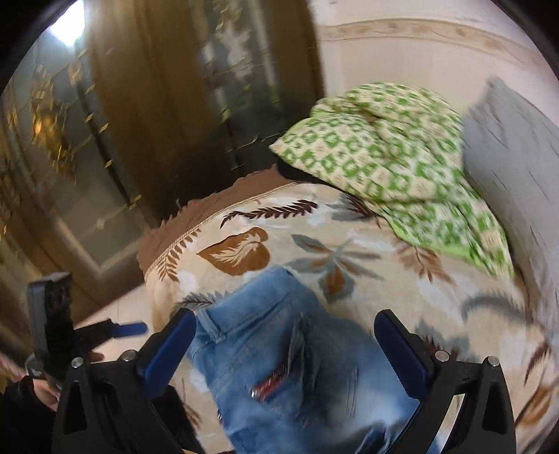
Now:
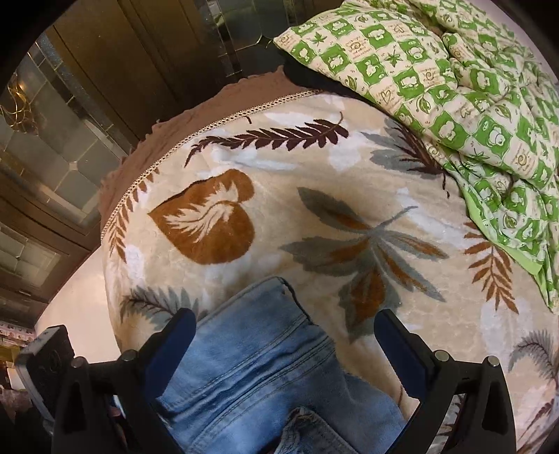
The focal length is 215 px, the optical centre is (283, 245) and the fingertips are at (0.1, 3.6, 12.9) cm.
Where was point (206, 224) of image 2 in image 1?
[242, 254]
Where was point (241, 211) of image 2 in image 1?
[262, 246]
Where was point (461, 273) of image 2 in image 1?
[394, 264]
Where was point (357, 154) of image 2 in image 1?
[324, 216]
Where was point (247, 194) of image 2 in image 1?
[265, 238]
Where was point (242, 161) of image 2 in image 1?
[258, 224]
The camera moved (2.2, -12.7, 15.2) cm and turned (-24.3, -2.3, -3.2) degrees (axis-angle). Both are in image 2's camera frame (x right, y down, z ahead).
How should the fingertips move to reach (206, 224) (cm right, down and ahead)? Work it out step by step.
Same point in image 1: (242, 254)
Lens distortion: small
Corrected for the turn = (242, 254) rotated by (24.3, 2.3, 3.2) degrees = (250, 157)
Parallax in y = 157 - 224 = -67 px
Pixels from centre = 157 - 245 = -88 px
Depth = (focal length × move down - pixels from centre × move ahead) / parallax = (215 × (-12.7) - (-88) × 15.2) / (-67) = (-2730.5 - (-1337.6)) / (-67) = -1392.9 / (-67) = 20.8 cm
Right of the camera ≈ -7.7 cm
Down from the camera ≈ -2.2 cm
From the fingertips = (right, down, depth) - fingertips = (-7.7, -2.2, 20.8) - (0.1, 3.6, 12.9) = (-7.8, -5.8, 7.9) cm
Between the fingers? no
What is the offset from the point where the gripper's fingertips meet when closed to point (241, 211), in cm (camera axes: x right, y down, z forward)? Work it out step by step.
Same point in image 1: (262, 246)
Lens distortion: small
Corrected for the turn = (262, 246) rotated by (24.3, 2.3, 3.2) degrees = (272, 148)
Parallax in y = 148 - 211 = -63 px
Pixels from centre = 148 - 245 = -97 px
Depth = (focal length × move down - pixels from centre × move ahead) / parallax = (215 × (-12.7) - (-97) × 15.2) / (-63) = (-2730.5 - (-1474.4)) / (-63) = -1256.1 / (-63) = 19.9 cm
Right of the camera = (x - centre x) × depth / focal length = (241 - 283) × 19.9 / 215 = -3.9 cm
Down from the camera = (y - centre y) × depth / focal length = (211 - 245) × 19.9 / 215 = -3.1 cm
From the fingertips = (right, down, depth) - fingertips = (-3.9, -3.1, 19.9) - (0.1, 3.6, 12.9) = (-4.0, -6.7, 7.0) cm
Between the fingers? no
